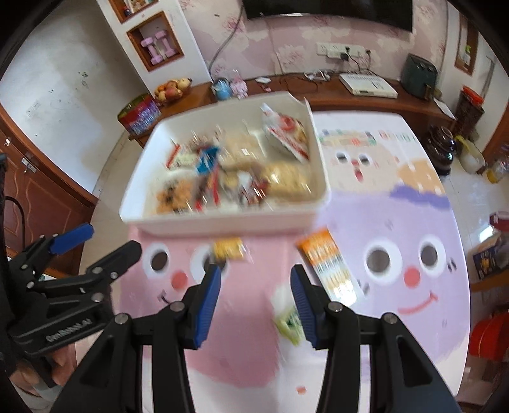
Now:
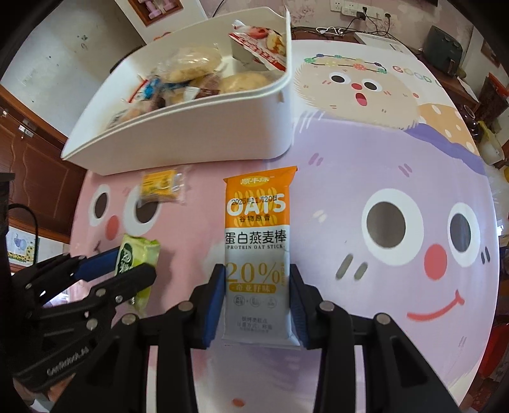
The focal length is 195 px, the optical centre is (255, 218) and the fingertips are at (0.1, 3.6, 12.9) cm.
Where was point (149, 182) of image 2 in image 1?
[222, 248]
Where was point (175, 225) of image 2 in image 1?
[245, 277]
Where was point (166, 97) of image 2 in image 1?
[219, 177]
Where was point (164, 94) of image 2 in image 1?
[218, 175]
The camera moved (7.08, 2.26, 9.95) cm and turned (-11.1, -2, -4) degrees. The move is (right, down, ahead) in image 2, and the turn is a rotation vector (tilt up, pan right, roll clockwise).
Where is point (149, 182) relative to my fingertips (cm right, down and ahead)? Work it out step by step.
Same point in image 1: (222, 248)
Lens distortion: too large to triangulate
Estimated depth ≈ 18.0 cm
Right of the camera ≈ -11.1 cm
Down from the camera ≈ -3.8 cm
Offset = (right, down, depth) - fingertips = (-11.1, -3.8, 18.0) - (0.1, 3.6, 12.9) = (-11.2, -7.4, 5.1) cm
Between the fingers? no
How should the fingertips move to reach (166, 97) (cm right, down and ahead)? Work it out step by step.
Same point in image 1: (219, 177)
Lens distortion: too large to triangulate
Estimated depth ≈ 19.1 cm
Right of the camera ≈ -11.2 cm
Down from the camera ≈ -15.3 cm
Offset = (right, down, depth) - fingertips = (-11.2, -15.3, 19.1) - (0.1, 3.6, 12.9) = (-11.3, -18.9, 6.2) cm
Between the fingers? no
